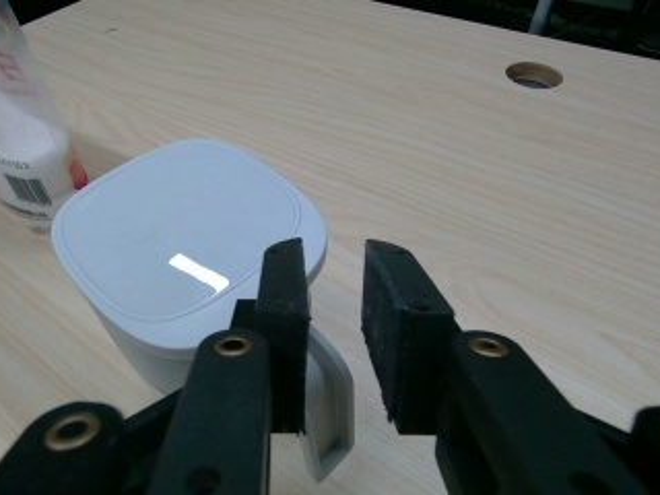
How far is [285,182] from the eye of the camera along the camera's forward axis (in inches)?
6.11

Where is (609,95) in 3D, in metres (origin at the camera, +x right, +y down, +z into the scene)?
(0.243, -0.132, 0.409)

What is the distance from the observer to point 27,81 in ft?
0.704

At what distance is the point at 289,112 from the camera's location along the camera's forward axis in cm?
38.7

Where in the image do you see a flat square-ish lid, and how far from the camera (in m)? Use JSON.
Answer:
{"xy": [188, 242], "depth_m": 0.138}

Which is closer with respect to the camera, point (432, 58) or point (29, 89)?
point (29, 89)

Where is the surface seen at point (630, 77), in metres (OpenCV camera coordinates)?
(0.273, -0.156, 0.430)

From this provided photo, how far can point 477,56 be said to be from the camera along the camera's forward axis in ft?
1.494

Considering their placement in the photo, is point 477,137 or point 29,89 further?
point 477,137

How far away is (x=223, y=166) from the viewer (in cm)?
16.1

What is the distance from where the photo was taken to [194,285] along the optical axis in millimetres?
127

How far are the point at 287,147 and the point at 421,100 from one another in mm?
133

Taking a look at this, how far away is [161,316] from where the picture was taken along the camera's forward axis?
120 mm

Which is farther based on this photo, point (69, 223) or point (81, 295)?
point (81, 295)

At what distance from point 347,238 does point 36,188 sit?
0.191m

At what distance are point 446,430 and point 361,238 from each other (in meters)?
0.221

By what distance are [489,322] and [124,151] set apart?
298 mm

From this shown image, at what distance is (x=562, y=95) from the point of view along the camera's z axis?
40.8cm
